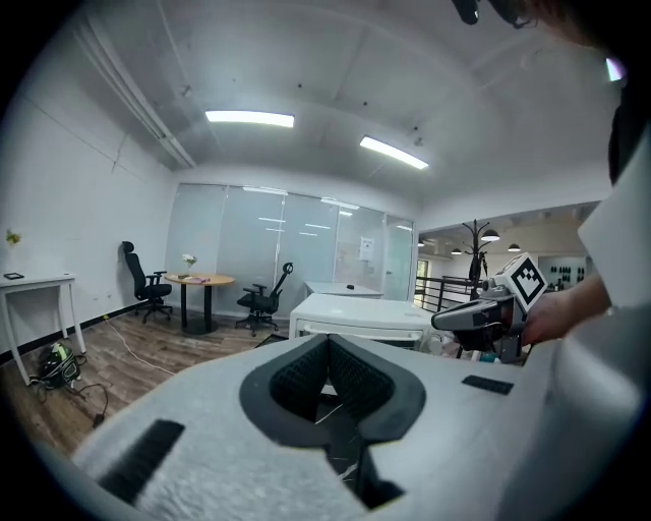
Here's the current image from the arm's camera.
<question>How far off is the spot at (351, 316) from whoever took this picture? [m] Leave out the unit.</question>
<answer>0.38</answer>
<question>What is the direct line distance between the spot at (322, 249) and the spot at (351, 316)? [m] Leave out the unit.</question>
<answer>2.56</answer>
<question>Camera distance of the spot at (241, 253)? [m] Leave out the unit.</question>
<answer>2.52</answer>
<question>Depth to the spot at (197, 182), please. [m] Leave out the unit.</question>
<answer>2.26</answer>
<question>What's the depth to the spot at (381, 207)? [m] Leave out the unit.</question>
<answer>3.26</answer>
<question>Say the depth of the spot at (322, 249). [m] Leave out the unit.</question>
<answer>2.91</answer>
